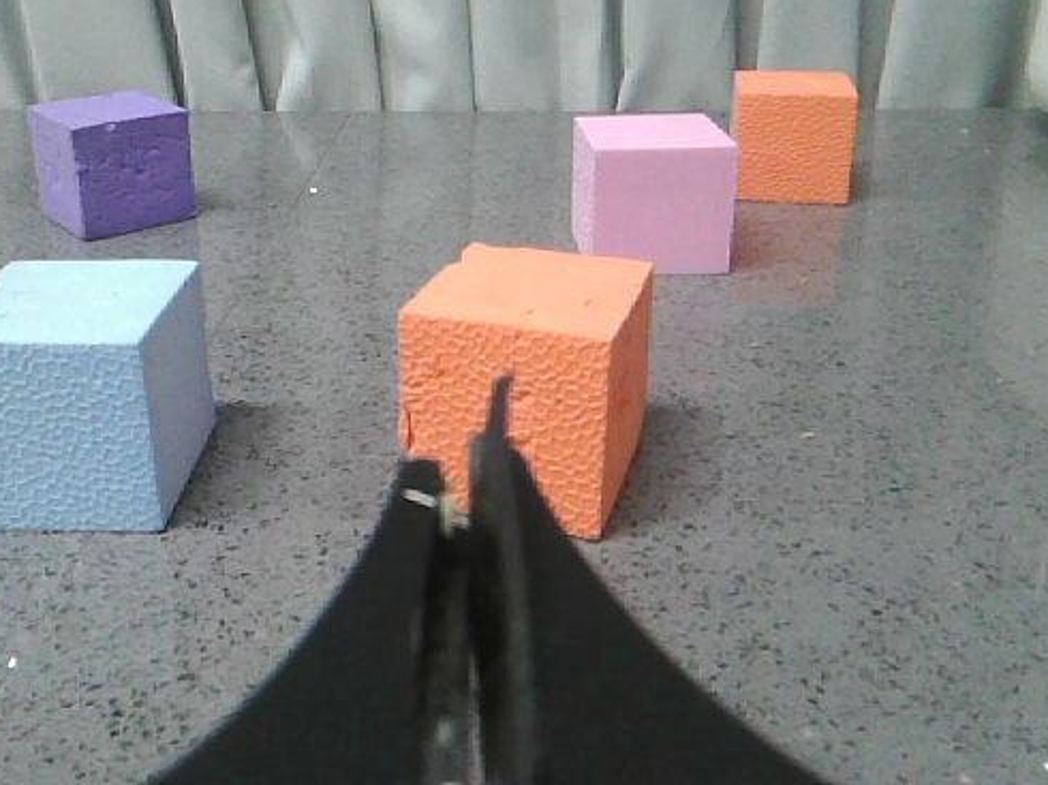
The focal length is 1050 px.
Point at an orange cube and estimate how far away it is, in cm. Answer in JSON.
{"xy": [790, 116], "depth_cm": 54.5}
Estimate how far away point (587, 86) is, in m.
0.772
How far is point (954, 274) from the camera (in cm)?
46.3
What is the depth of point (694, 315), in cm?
42.5
